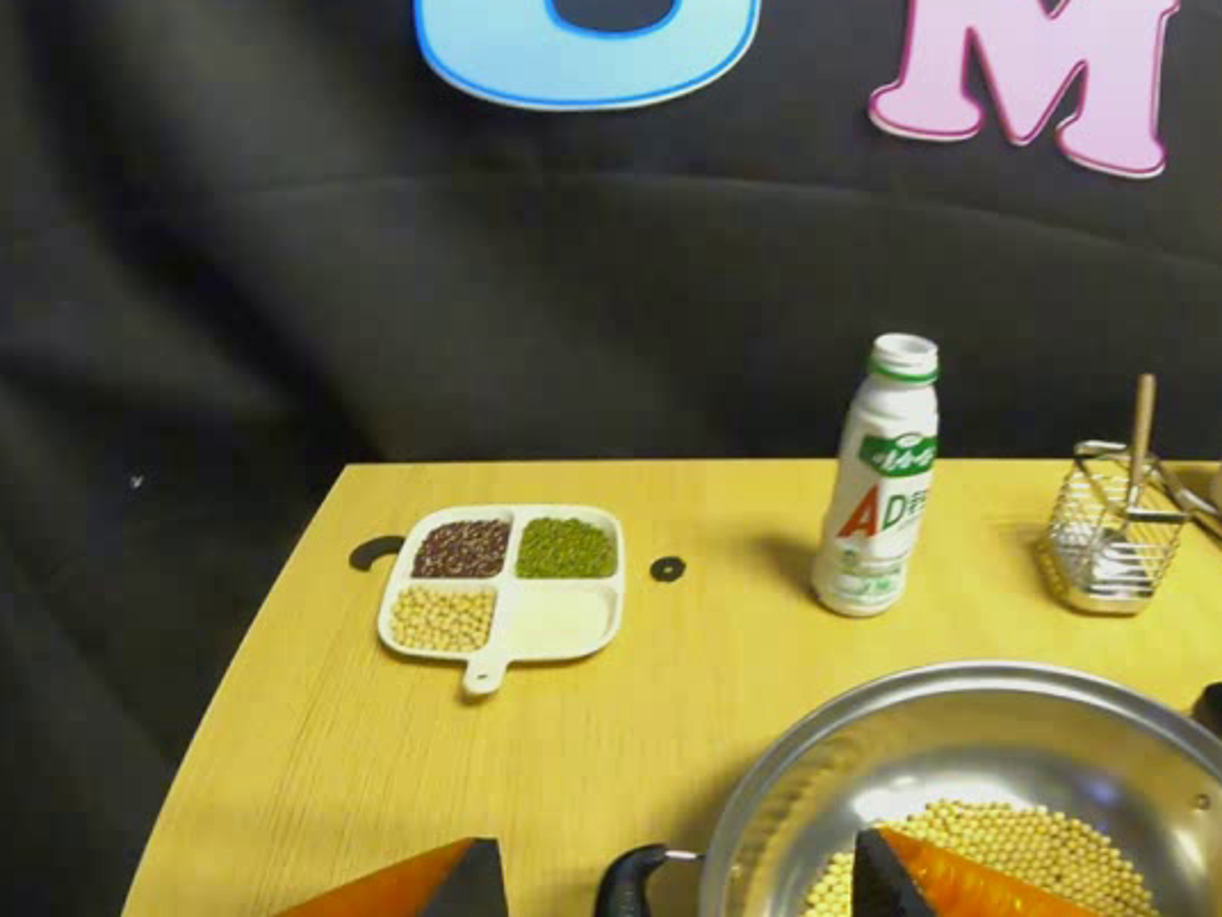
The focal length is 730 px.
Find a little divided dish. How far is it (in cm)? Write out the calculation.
Position in the image: (514, 573)
Edge pixels: (384, 599), (623, 599)
Size in the image = 623 - 384 = 239 px
Actual size ≈ 16.2 cm
Depth = focal length * actual size / size in the image = 730 * 16.2 / 239 = 49.5 cm
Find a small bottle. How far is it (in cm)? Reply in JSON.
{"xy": [888, 429], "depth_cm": 40.3}
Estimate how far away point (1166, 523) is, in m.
0.422
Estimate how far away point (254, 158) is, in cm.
46.6
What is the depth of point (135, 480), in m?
0.597
